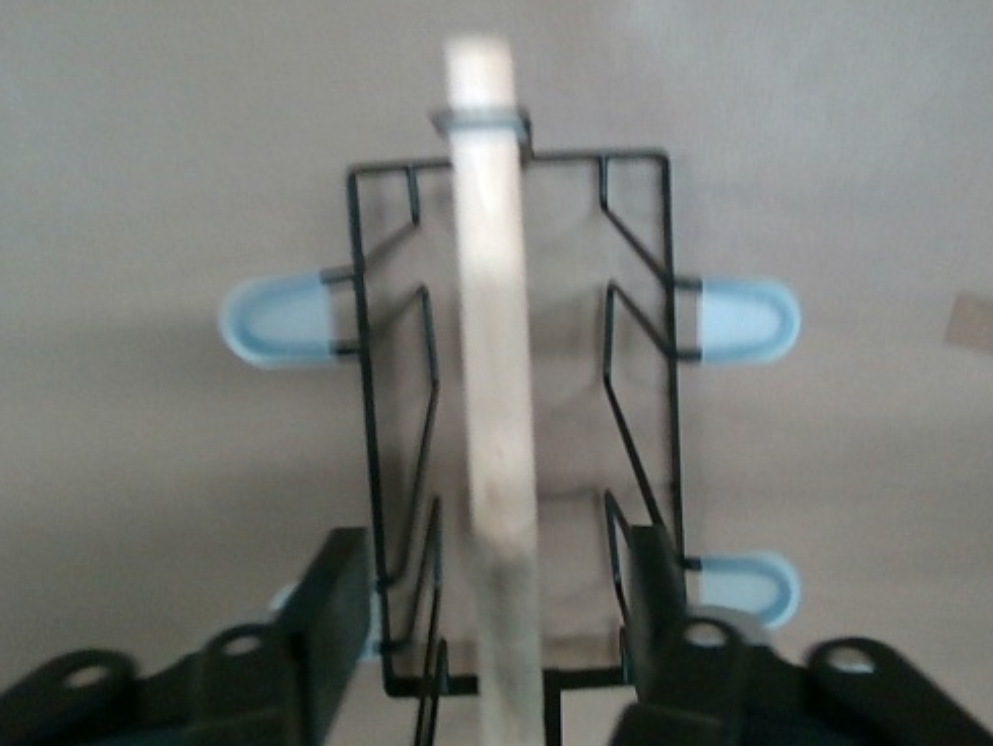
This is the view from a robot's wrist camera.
Question: does the gripper need to shift right to line up with the black cup holder at (677, 442)
Answer: Yes.

Question: What's the forward offset of the black cup holder at (677, 442) from the fingertips along the tool axis? Answer in a sentence.
Answer: Only counting the approach direction, the black cup holder at (677, 442) is forward of the fingertip plane by 17.2cm.

